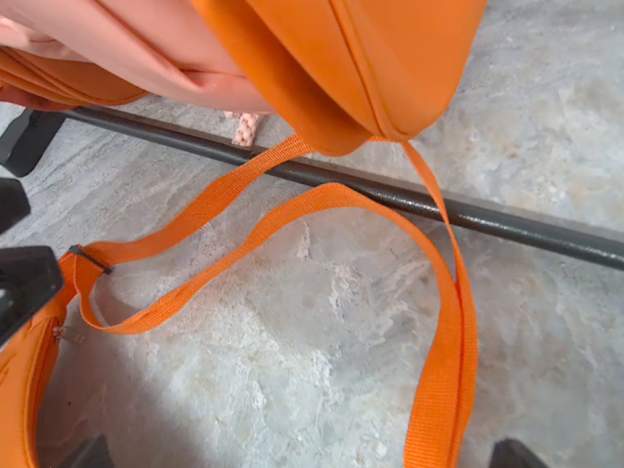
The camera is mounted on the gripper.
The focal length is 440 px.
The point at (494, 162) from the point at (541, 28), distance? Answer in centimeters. 11
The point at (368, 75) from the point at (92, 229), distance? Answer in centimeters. 29
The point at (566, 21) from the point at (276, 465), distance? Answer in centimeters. 33
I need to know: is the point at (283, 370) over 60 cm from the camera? No
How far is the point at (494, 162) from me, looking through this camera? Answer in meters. 0.28
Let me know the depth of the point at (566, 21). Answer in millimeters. 303
